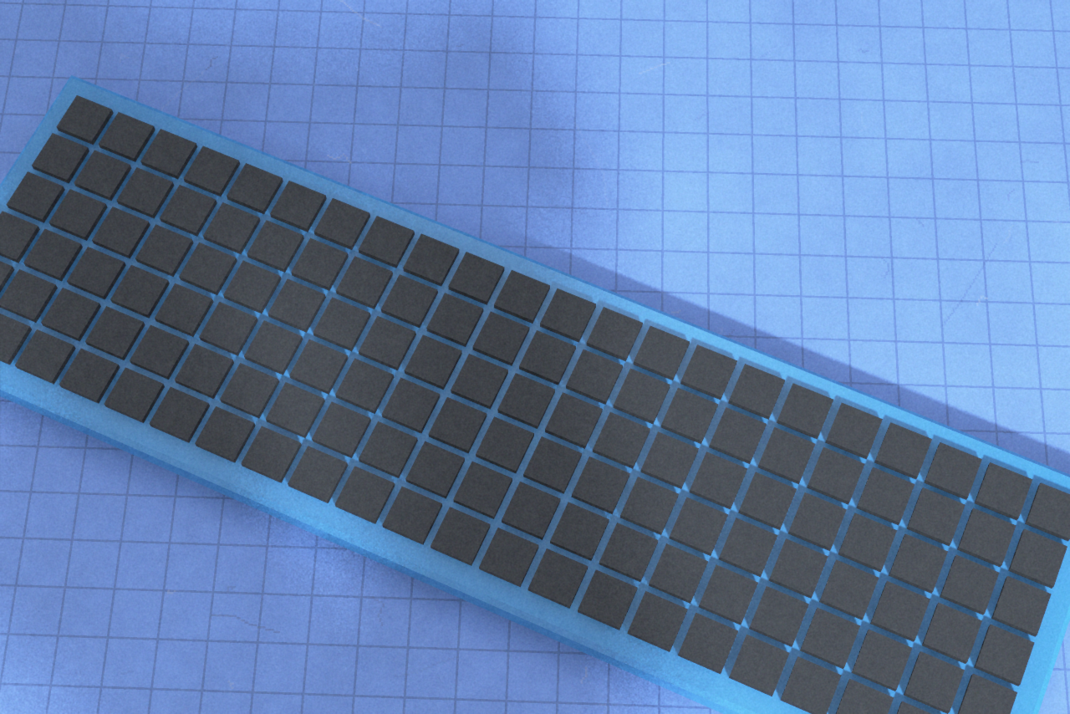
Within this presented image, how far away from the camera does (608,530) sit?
62.7 centimetres

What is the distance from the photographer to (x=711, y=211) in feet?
2.277

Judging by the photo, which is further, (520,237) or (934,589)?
(520,237)

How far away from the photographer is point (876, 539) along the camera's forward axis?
2.041 ft

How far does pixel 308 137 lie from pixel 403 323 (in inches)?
3.92

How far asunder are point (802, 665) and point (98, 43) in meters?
0.381

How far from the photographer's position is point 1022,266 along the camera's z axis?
68.4 cm

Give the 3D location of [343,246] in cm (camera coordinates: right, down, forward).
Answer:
(-7.4, -4.2, 67.3)

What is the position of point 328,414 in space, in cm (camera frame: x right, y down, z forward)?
(-7.6, 2.1, 64.2)

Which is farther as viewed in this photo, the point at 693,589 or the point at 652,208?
the point at 652,208

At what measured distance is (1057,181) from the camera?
27.51 inches

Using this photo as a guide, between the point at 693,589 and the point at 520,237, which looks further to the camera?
the point at 520,237

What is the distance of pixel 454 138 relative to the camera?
27.88 inches

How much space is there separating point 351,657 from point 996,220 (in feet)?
0.993

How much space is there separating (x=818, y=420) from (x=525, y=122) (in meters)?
0.175

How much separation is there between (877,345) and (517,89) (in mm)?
180

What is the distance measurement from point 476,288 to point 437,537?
9.9 cm

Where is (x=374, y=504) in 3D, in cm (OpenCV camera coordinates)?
(-5.8, 5.3, 62.8)

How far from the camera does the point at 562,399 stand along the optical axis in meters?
0.644

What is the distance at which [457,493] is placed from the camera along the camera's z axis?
2.066 feet

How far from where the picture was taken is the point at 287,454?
63.6 centimetres
